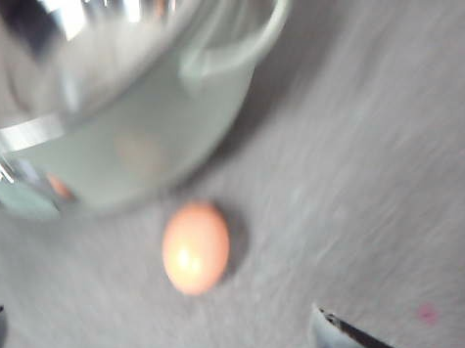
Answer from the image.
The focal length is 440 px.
- Left or right of the gripper: the egg located at (x=196, y=239)?
Options: right | left
- right
- how far the pot located at (x=151, y=98) from gripper fingers
Options: 0.126 metres | 0.252 metres
- 0.126 metres
- Checking: how far is the egg located at (x=196, y=239) from my camera right now?
Options: 0.195 metres | 0.274 metres
- 0.274 metres
